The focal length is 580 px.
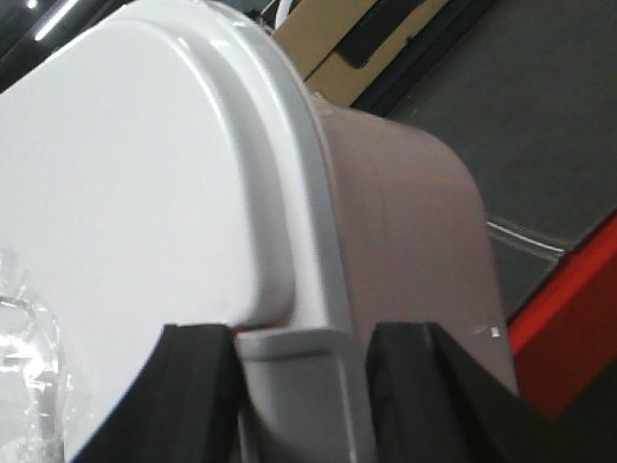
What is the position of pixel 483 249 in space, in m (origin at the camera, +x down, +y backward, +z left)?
(0.005, -0.169, -0.050)

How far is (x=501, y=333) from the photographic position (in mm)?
172

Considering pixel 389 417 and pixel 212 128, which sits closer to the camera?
pixel 389 417

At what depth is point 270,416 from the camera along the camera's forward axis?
10.2cm

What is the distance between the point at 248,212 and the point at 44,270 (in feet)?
0.216

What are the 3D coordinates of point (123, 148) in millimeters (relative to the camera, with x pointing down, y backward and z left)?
(-19, -131, 42)

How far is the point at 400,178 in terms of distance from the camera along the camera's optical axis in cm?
14.0

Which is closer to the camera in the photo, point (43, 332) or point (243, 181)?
point (243, 181)

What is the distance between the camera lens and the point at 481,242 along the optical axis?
0.170 m

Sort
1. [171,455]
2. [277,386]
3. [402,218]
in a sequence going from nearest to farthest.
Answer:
[171,455] → [277,386] → [402,218]

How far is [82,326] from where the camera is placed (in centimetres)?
13.8

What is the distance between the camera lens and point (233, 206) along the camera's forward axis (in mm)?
112

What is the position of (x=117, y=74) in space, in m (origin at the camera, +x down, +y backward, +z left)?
(-0.036, -0.134, 0.044)

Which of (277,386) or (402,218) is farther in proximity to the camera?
(402,218)

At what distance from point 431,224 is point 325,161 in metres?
0.042

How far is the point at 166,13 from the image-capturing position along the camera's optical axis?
0.450 ft

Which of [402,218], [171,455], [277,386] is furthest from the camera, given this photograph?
[402,218]

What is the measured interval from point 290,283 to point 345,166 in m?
0.029

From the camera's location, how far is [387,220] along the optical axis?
13.0 cm

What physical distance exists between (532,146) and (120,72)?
2.302 feet

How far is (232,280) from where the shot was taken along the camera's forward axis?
0.110 metres

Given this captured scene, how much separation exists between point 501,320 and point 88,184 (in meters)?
0.119

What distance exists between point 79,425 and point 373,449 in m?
0.073
